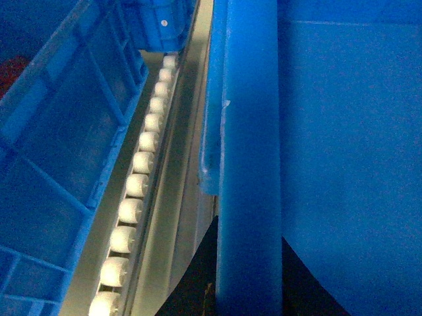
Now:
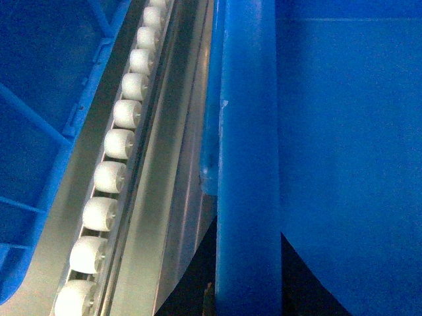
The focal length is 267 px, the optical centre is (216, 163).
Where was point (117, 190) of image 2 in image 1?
[128, 250]
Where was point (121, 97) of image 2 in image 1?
[132, 172]
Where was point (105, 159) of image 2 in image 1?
[118, 224]
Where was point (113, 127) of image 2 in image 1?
[126, 197]
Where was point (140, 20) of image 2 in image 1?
[147, 109]
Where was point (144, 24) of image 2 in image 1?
[150, 111]
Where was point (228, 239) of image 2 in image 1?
on the gripper
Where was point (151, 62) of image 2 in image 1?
[156, 142]
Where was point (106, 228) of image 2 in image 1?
[119, 284]
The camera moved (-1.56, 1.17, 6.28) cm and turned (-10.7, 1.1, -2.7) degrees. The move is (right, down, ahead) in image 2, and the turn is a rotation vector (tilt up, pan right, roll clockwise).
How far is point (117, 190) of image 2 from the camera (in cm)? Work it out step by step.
Same point in image 1: (128, 250)
Lens distortion: small
Corrected for the turn = (128, 250) rotated by (10.7, -1.1, 2.7) degrees = (123, 194)
Disparity in x = 123 - 117 = 6 px, too small to triangulate
Depth: about 25.5 cm
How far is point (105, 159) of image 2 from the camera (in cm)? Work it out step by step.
Same point in image 1: (118, 224)
Lens distortion: small
Corrected for the turn = (118, 224) rotated by (10.7, -1.1, 2.7) degrees = (113, 169)
Disparity in y = 169 - 159 = 10 px
Pixels from centre = 169 - 163 = 6 px
Depth = (focal length * move down - pixels from centre * move ahead) / disparity = (267 * 1.17 - 6 * 6.28) / 10 = (312.39 - 37.68) / 10 = 274.71 / 10 = 27.5 cm
